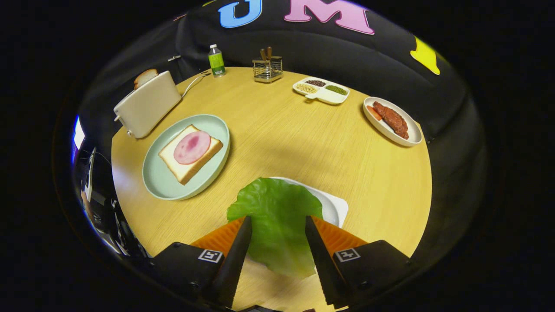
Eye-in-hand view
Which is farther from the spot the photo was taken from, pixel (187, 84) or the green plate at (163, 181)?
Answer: Pixel (187, 84).
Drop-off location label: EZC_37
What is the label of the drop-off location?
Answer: EZC_37
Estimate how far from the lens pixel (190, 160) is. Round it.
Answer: Approx. 20 cm.
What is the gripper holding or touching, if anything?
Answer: A green lettuce leaf
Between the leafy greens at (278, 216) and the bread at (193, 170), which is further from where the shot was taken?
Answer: The bread.
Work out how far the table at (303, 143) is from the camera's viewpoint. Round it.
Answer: Approx. 26 cm.
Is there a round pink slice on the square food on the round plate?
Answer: Yes, there is.
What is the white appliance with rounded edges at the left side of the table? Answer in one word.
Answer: Toaster
